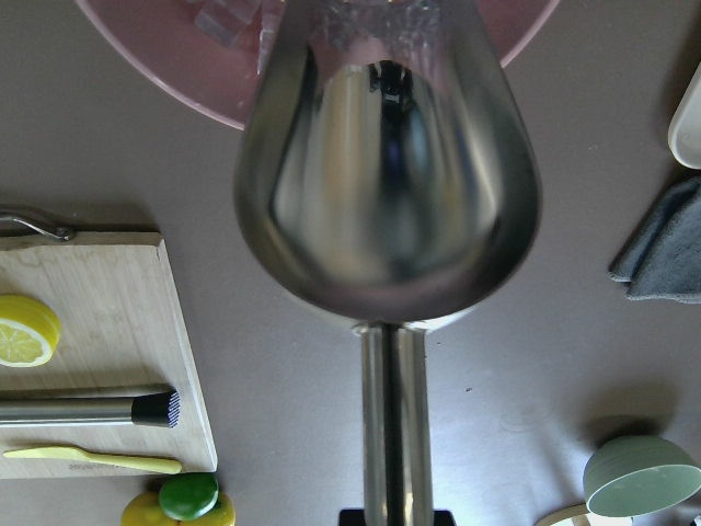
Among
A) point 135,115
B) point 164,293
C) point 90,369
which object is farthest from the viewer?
point 90,369

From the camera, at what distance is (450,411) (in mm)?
546

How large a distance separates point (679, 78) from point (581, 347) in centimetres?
26.3

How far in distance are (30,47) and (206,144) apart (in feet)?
0.35

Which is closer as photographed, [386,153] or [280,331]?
[386,153]

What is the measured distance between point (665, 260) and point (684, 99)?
0.453 feet

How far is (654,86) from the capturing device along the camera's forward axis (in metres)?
0.32

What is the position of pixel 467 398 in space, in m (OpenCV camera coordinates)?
(0.121, 0.144, 0.531)

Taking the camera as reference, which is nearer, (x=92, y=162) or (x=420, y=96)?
(x=420, y=96)

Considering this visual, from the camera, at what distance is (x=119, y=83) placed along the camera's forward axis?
298mm

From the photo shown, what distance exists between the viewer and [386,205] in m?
0.13

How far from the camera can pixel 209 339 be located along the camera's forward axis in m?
0.45

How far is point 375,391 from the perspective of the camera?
4.55 inches

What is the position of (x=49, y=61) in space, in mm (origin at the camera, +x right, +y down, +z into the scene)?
(-172, -114, 287)

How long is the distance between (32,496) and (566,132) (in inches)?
27.61

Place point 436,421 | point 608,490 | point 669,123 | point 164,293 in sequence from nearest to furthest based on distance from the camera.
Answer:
point 669,123 < point 164,293 < point 436,421 < point 608,490

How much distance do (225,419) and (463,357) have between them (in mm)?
253

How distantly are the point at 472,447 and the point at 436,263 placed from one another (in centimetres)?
53.3

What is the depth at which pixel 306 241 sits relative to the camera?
133 mm

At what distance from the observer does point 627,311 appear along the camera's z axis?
459mm

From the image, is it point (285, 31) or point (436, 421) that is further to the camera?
point (436, 421)

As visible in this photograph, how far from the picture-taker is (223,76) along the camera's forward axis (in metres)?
0.23

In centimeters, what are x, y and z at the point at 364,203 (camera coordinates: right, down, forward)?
(0.3, -1.5, 12.8)
